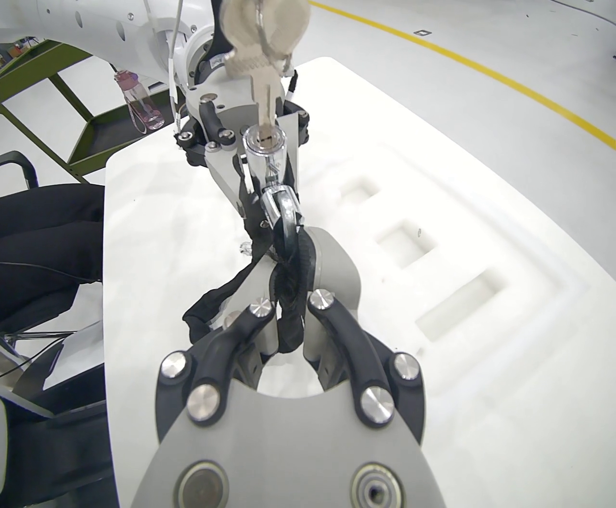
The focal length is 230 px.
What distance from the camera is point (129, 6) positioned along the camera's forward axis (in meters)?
0.190

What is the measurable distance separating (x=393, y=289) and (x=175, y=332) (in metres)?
0.272

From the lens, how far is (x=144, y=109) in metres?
0.853

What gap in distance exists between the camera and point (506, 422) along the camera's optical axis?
18.9 centimetres

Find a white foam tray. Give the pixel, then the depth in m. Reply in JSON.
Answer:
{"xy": [463, 231], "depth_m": 0.250}

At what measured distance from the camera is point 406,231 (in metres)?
0.274

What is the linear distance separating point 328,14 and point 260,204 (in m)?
3.257

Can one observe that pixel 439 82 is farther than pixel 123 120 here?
Yes

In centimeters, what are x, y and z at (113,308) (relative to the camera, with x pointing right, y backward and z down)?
(-27.3, -32.9, 9.1)

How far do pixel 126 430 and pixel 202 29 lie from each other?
0.421 metres

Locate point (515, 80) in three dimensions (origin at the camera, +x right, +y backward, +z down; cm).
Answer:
(141.2, -132.2, -107.9)

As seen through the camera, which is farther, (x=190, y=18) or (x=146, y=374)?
(x=146, y=374)

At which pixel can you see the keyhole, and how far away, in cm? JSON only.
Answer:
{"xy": [264, 140], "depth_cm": 9.8}

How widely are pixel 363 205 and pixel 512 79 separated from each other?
1974 mm

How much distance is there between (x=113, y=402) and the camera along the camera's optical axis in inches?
10.46

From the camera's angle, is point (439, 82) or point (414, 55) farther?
point (414, 55)

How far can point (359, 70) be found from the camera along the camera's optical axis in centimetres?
162.1

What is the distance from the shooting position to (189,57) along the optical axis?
0.189 metres

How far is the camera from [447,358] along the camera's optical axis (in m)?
0.197
